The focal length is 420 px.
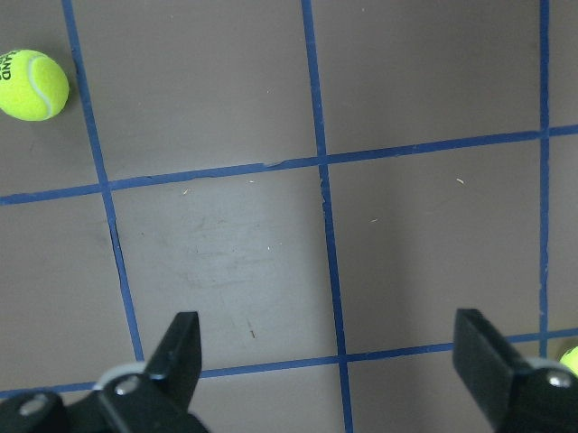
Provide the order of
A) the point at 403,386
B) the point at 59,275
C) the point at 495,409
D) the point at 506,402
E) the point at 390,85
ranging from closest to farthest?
1. the point at 506,402
2. the point at 495,409
3. the point at 390,85
4. the point at 59,275
5. the point at 403,386

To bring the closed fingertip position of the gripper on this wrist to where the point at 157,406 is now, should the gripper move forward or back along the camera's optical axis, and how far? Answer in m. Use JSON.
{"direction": "back", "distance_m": 0.070}

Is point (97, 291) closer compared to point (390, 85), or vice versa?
point (390, 85)

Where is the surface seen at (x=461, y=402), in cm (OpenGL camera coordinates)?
(20.5, -23.4, -52.4)

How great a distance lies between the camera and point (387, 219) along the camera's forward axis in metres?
0.476

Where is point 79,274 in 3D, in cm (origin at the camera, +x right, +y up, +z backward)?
(-25.1, -6.9, -48.7)

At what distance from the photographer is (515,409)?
81 mm

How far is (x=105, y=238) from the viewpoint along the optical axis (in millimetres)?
479

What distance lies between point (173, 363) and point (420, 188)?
0.399m

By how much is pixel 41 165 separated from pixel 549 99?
554mm

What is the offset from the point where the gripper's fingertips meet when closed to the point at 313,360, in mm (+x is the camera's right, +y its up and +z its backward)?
(9, -138, -352)

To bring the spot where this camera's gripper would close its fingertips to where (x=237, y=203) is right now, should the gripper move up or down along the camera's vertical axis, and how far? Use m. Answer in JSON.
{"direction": "up", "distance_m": 0.051}

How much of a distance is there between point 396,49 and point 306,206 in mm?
190

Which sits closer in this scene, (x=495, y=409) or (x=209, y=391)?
(x=495, y=409)

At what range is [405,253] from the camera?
1.587 feet

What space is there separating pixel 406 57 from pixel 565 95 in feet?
0.578

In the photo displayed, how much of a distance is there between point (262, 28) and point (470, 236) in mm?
322

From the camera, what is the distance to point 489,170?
46.4 centimetres

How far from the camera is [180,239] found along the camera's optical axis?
47.9 centimetres

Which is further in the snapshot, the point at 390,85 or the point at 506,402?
the point at 390,85

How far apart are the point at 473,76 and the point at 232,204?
0.292 meters

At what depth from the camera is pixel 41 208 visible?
18.54 inches

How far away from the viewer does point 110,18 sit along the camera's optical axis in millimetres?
430

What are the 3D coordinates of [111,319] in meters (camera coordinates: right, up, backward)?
(-0.219, -0.124, -0.499)

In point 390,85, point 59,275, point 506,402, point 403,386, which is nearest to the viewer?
point 506,402

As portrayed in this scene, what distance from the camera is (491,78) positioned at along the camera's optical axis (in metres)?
0.444

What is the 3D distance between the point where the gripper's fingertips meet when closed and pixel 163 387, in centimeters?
6.8
